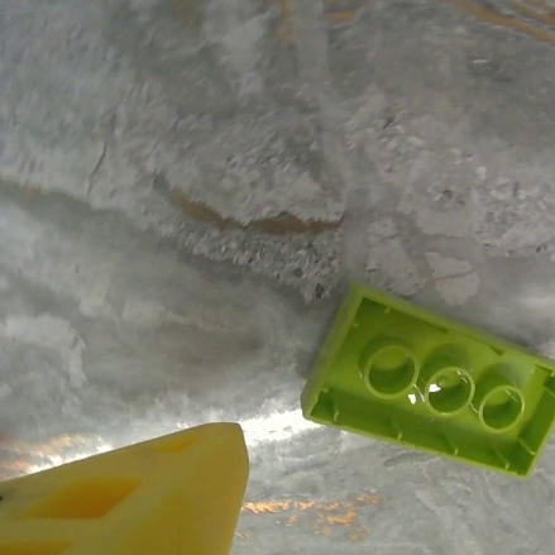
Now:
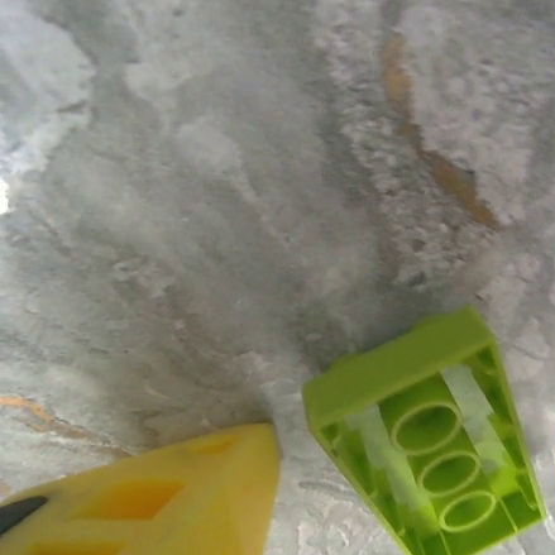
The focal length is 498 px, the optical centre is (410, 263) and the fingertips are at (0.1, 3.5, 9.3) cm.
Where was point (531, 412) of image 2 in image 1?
[510, 310]
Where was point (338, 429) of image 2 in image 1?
[334, 409]
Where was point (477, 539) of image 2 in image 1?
[542, 423]
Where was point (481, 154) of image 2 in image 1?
[279, 200]
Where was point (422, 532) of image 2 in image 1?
[501, 447]
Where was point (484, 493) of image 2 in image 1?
[496, 390]
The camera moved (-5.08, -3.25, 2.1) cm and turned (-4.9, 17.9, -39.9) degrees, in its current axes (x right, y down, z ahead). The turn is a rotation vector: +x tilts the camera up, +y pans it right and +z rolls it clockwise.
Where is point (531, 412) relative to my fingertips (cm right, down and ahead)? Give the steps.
In image 1: (510, 310)
Lens distortion: small
Corrected for the turn = (510, 310) rotated by (4.9, -17.9, 39.9) degrees = (326, 271)
Shift in x = 326 - 531 = -205 px
Pixels from centre = 326 - 410 = -84 px
Depth = (focal length × move right - pixels from centre × move ahead) / shift = (498 × (-5.08) - (-84) × 2.1) / (-205) = (-2529.84 - (-176.4)) / (-205) = -2353.44 / (-205) = 11.5 cm
Right of the camera = (x - centre x) × depth / focal length = (531 - 410) × 11.5 / 498 = 2.8 cm
Down from the camera = (y - centre y) × depth / focal length = (412 - 263) × 11.5 / 498 = 3.4 cm
From the fingertips = (right, down, depth) - fingertips = (2.8, 3.4, 11.5) - (0.1, 3.5, 9.3) = (2.7, -0.1, 2.2) cm
Between the fingers? no
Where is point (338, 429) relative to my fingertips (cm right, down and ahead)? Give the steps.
In image 1: (334, 409)
Lens distortion: small
Corrected for the turn = (334, 409) rotated by (4.9, -17.9, 39.9) degrees = (102, 235)
Shift in x = 102 - 338 = -236 px
Pixels from centre = 102 - 410 = -308 px
Depth = (focal length × move right - pixels from centre × move ahead) / shift = (498 × (-5.08) - (-308) × 2.1) / (-236) = (-2529.84 - (-646.8)) / (-236) = -1883.04 / (-236) = 8.0 cm
Right of the camera = (x - centre x) × depth / focal length = (338 - 410) × 8.0 / 498 = -1.2 cm
Down from the camera = (y - centre y) × depth / focal length = (429 - 263) × 8.0 / 498 = 2.7 cm
From the fingertips = (right, down, depth) - fingertips = (-1.2, 2.7, 8.0) - (0.1, 3.5, 9.3) = (-1.3, -0.8, -1.3) cm
Between the fingers? maybe
